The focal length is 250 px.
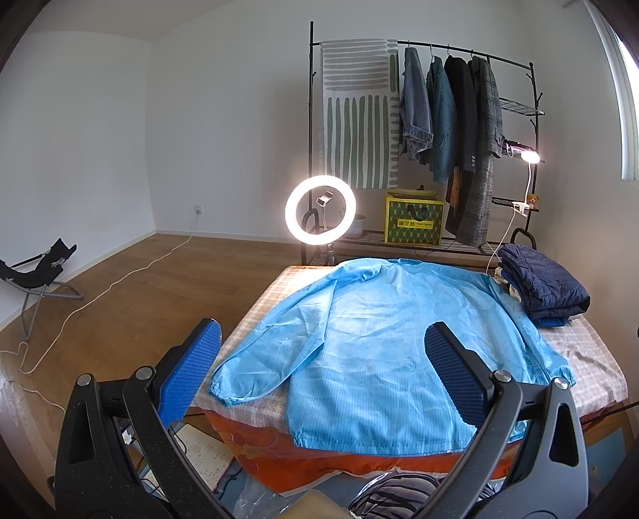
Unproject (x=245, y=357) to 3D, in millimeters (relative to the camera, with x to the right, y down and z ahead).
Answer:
(-177, 244, 530)

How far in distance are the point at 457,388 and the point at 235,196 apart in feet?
6.732

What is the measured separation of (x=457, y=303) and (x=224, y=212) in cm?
190.7

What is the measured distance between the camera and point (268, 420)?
381 millimetres

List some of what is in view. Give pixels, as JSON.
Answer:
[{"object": "lit ring light", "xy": [320, 210]}, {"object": "table", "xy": [590, 359]}]

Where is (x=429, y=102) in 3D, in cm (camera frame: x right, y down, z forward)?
(52.6, -73.0, 92.9)

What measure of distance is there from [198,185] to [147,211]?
802mm

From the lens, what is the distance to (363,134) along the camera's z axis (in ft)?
3.976

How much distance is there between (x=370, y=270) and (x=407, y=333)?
1.023 ft

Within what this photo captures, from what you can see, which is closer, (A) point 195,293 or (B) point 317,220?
(B) point 317,220

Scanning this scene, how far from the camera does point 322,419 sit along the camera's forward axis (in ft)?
1.215

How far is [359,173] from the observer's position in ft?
4.274

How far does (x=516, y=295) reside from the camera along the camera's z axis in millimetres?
587

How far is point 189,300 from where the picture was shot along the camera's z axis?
4.192 ft

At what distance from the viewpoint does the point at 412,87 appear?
0.879 meters

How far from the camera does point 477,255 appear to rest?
122.7 cm

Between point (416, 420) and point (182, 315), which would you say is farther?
point (182, 315)
